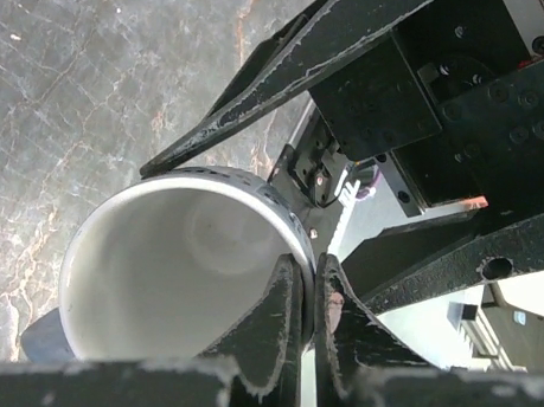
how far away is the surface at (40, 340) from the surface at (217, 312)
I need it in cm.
It comes to 18.6 cm.

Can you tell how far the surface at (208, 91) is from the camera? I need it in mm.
431 mm, roughly.

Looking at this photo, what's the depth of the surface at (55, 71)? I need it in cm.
Approximately 33.2 cm.

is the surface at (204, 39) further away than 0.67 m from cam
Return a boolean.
False

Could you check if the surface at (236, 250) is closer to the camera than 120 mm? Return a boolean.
False

